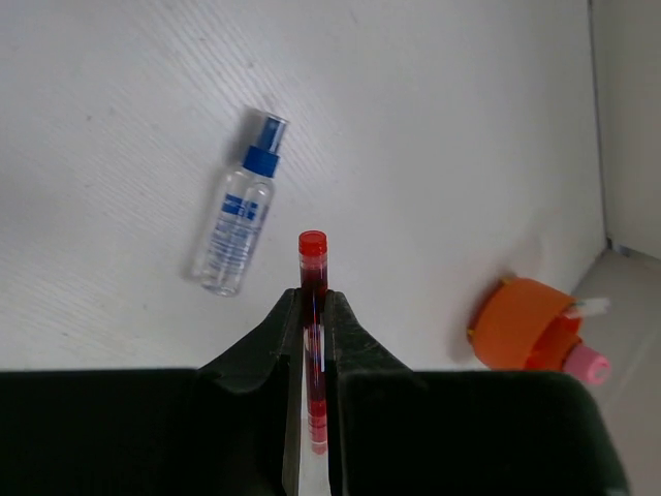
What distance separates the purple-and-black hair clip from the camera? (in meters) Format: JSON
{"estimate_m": null}
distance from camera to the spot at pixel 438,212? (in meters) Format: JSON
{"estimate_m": 0.440}
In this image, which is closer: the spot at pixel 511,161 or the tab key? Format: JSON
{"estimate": null}
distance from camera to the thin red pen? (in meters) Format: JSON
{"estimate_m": 0.130}
